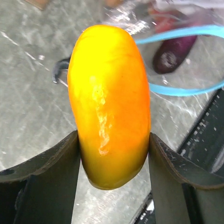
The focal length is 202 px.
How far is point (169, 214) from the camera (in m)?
0.084
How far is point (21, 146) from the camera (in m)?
0.273
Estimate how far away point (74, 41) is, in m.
0.309
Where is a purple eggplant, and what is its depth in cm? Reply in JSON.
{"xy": [174, 49], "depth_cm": 29.9}
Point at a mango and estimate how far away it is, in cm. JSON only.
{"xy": [110, 98], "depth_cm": 11.8}
